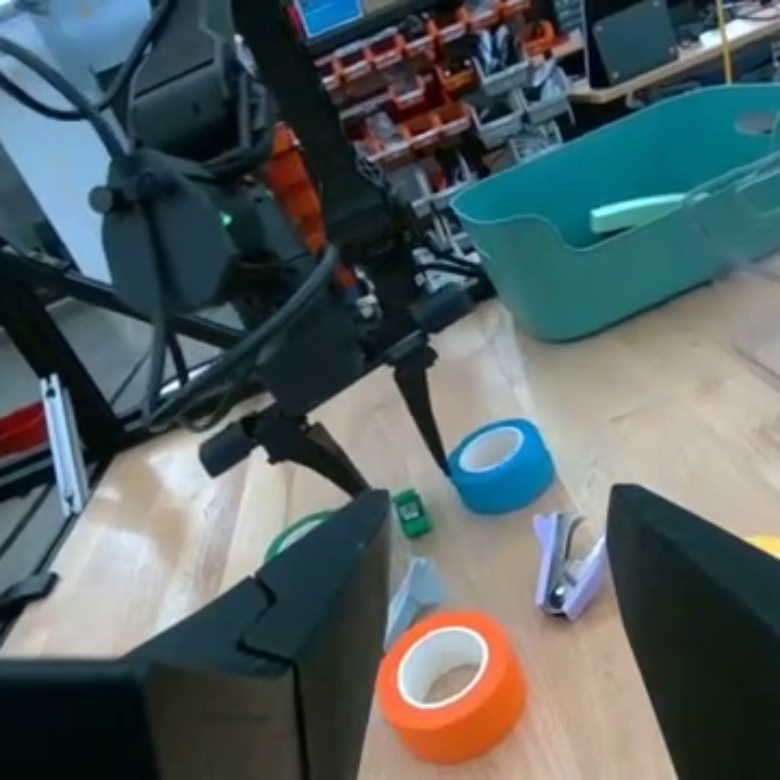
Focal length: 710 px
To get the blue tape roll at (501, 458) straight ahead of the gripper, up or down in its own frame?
down

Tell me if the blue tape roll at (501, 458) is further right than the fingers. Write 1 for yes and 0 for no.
1

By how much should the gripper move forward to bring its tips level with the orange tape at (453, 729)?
121 mm

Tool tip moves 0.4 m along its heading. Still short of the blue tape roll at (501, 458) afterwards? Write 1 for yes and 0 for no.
0

